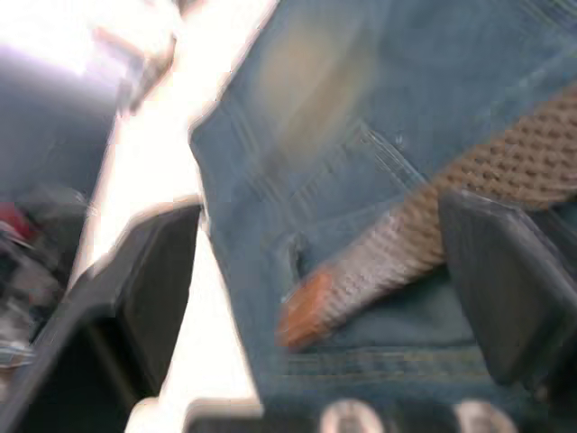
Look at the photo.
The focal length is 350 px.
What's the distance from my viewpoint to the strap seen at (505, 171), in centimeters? About 10.4 cm.
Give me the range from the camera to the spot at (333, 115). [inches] About 8.7 in.
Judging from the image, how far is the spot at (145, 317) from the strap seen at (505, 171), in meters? About 0.104 m.
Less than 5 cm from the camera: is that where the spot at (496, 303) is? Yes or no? No.
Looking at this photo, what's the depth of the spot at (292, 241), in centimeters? About 19.2 cm.
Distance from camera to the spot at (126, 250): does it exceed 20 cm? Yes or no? No.
